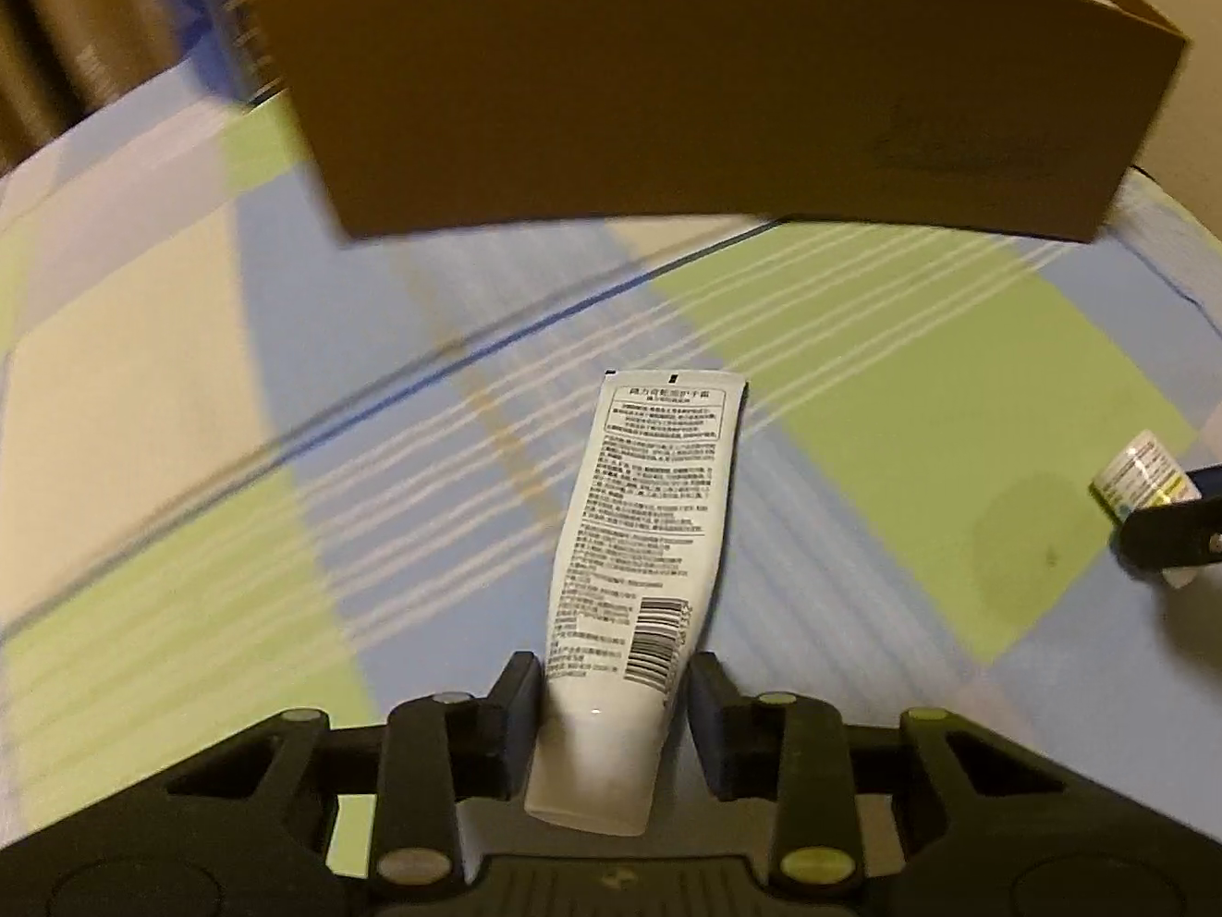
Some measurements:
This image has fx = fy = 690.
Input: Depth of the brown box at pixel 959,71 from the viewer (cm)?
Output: 18.2 centimeters.
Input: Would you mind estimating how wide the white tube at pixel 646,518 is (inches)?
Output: 1.5 inches.
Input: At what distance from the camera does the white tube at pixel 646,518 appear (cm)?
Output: 17.6 centimeters.
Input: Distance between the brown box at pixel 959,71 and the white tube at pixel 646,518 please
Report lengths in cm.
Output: 18.8 centimeters.
